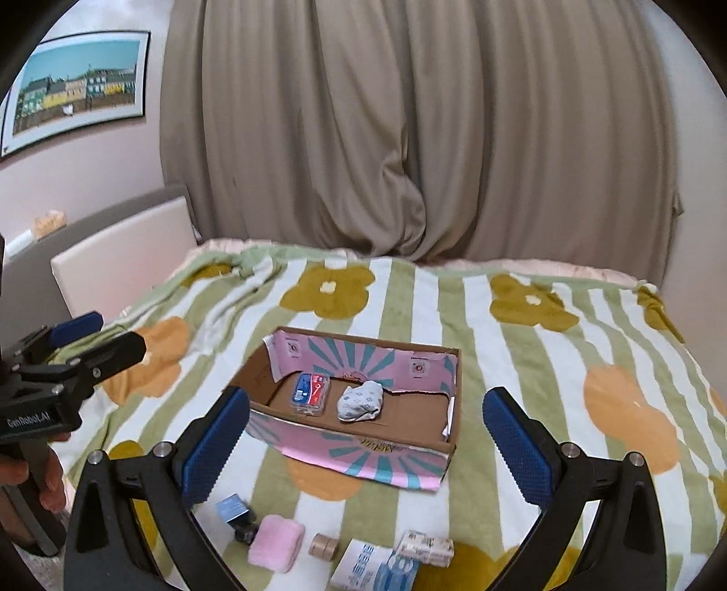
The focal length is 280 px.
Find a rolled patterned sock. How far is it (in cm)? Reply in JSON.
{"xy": [361, 401], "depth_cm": 39.5}
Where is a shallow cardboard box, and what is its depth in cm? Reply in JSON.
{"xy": [363, 451], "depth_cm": 29.5}
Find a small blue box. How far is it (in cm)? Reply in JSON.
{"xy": [232, 508], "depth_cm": 26.2}
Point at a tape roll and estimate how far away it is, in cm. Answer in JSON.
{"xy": [323, 547], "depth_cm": 23.1}
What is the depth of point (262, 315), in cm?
64.1
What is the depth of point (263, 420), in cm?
33.1
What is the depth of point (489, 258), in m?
0.956
